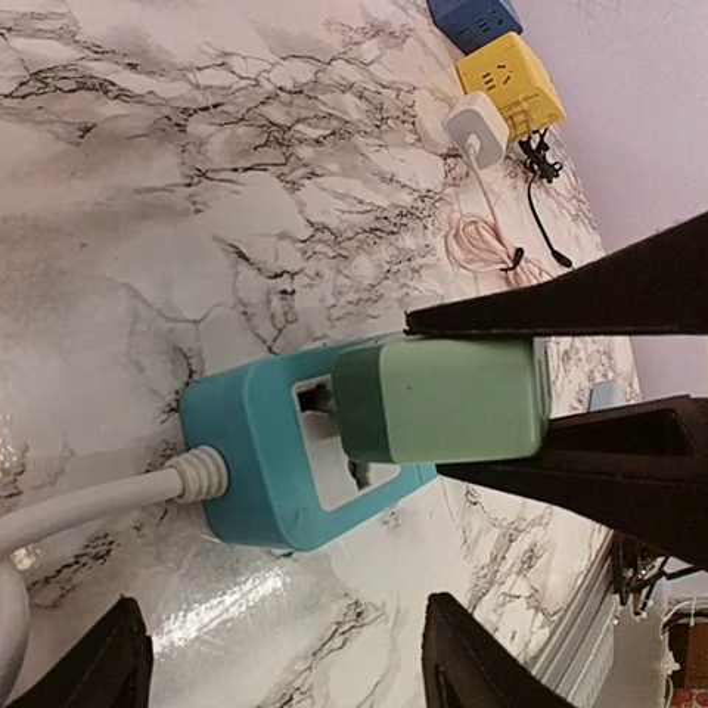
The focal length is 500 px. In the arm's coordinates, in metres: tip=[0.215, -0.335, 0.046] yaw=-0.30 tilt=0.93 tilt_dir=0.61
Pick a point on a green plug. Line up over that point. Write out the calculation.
Green plug: pixel (421, 401)
Spot straight below the gripper: (189, 591)
Gap right in the picture ≈ 0.018 m
Gap up in the picture ≈ 0.044 m
Picture right, in the arm's axes = (cos(yaw), sin(yaw)) = (cos(-0.30), sin(-0.30)) = (0.955, -0.296)
Picture up, in the arm's axes = (-sin(yaw), cos(yaw)) = (0.296, 0.955)
Move = gap right * picture right + gap up * picture up = 0.018 * (0.955, -0.296) + 0.044 * (0.296, 0.955) = (0.030, 0.037) m
Goal = tip + move = (0.215, -0.335) + (0.030, 0.037) = (0.245, -0.298) m
Length of the move = sqrt(0.030^2 + 0.037^2) = 0.048 m
Lined up to begin with (within 0.02 m)? 0.048 >= 0.02, so no
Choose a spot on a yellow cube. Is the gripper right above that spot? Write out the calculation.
Yellow cube: pixel (505, 70)
Spot straight below the gripper: (189, 591)
Gap right in the picture ≈ 0.216 m
Gap up in the picture ≈ 0.312 m
Picture right, in the arm's axes = (cos(yaw), sin(yaw)) = (cos(-0.30), sin(-0.30)) = (0.955, -0.296)
Picture up, in the arm's axes = (-sin(yaw), cos(yaw)) = (0.296, 0.955)
Move = gap right * picture right + gap up * picture up = 0.216 * (0.955, -0.296) + 0.312 * (0.296, 0.955) = (0.299, 0.234) m
Goal = tip + move = (0.215, -0.335) + (0.299, 0.234) = (0.514, -0.101) m
Length of the move = sqrt(0.299^2 + 0.234^2) = 0.380 m
Lined up (within 0.02 m)? 0.380 >= 0.02, so no
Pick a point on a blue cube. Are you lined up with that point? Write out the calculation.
Blue cube: pixel (472, 22)
Spot straight below the gripper: (189, 591)
Gap right in the picture ≈ 0.218 m
Gap up in the picture ≈ 0.384 m
Picture right, in the arm's axes = (cos(yaw), sin(yaw)) = (cos(-0.30), sin(-0.30)) = (0.955, -0.296)
Picture up, in the arm's axes = (-sin(yaw), cos(yaw)) = (0.296, 0.955)
Move = gap right * picture right + gap up * picture up = 0.218 * (0.955, -0.296) + 0.384 * (0.296, 0.955) = (0.322, 0.302) m
Goal = tip + move = (0.215, -0.335) + (0.322, 0.302) = (0.537, -0.033) m
Length of the move = sqrt(0.322^2 + 0.302^2) = 0.441 m
Lined up (within 0.02 m)? 0.441 >= 0.02, so no
